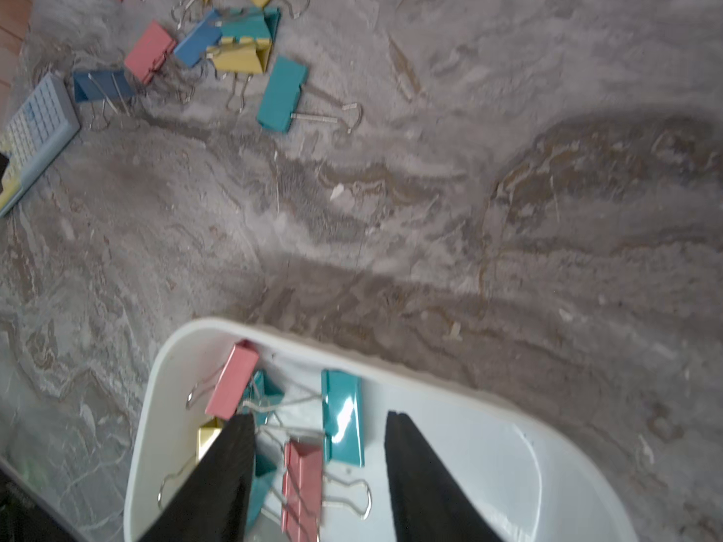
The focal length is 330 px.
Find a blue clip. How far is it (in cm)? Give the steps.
Location: (339, 384)
Opposite edges: (323, 418), (360, 417)
Size in the image = √((360 − 323)² + (418 − 417)²) = 37 px
True size ≈ 2.4 cm
Depth = focal length × true size ÷ size in the image = 330 × 2.4 ÷ 37 = 21.4 cm
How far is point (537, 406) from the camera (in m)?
0.190
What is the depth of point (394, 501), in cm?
8.3
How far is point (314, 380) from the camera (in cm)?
23.5
